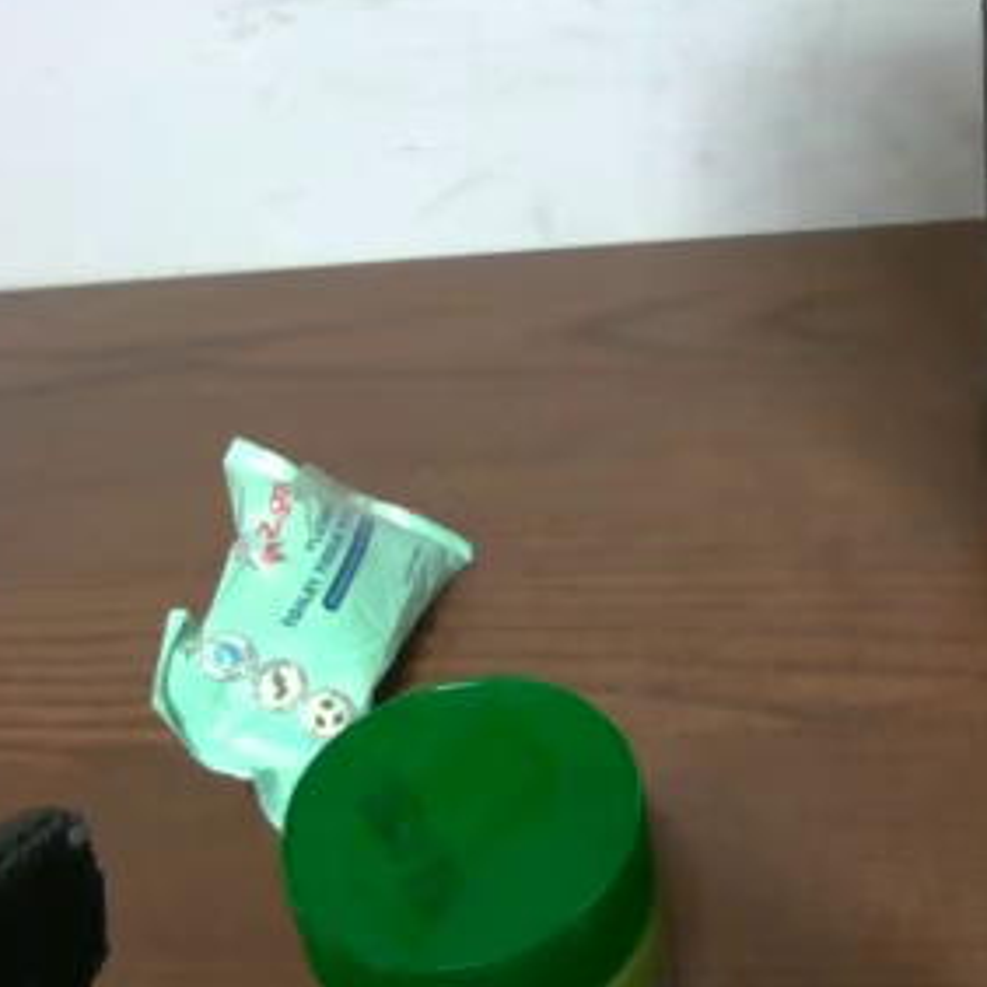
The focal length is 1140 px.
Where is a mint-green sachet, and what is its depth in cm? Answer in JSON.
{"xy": [341, 565], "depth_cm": 33.8}
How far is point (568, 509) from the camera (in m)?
0.42
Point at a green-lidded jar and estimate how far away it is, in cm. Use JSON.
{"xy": [467, 827], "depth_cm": 20.3}
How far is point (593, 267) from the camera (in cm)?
59.4
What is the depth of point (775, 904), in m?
0.28
